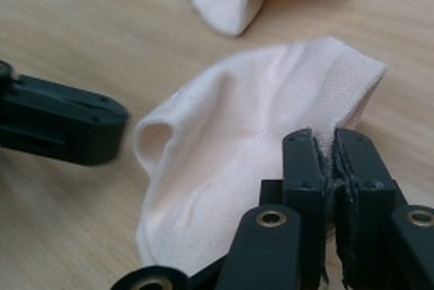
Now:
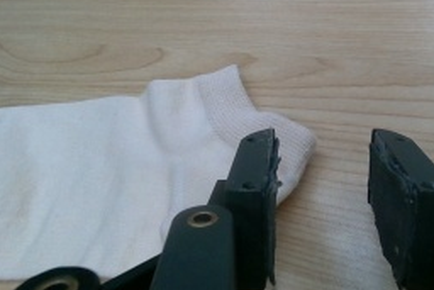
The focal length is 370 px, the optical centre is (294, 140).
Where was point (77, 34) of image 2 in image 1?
out of view
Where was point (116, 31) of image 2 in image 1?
out of view
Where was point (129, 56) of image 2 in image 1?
out of view
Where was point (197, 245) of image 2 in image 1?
on the gripper
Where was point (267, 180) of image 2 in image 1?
on the gripper
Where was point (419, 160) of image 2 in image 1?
on the gripper
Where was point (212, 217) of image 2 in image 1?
on the gripper
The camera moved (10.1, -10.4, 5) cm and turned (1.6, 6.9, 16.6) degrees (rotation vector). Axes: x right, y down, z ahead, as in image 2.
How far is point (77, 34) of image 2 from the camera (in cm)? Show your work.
In image 1: out of view, so can't triangulate
Depth ≈ 21.5 cm
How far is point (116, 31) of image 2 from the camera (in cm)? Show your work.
In image 1: out of view, so can't triangulate
Depth ≈ 20.6 cm
